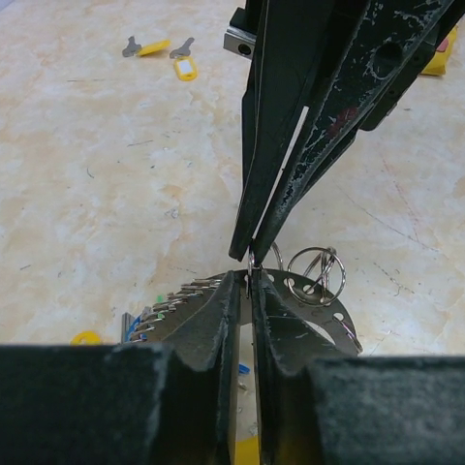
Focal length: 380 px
**Question:** Which lateral direction should the end effector move to line up with the yellow tag at pixel 154,47?
**Answer:** Left

**Question:** Should the gripper move right or left so that it ends up farther from the yellow-tagged key at pixel 184,63?
**Answer:** Right

**Question:** Would the fingertips overshoot the level of the yellow tag at pixel 154,47 were the gripper moved 30 cm forward along its axis? Write 1 for yes and 0 for no.
**Answer:** 0

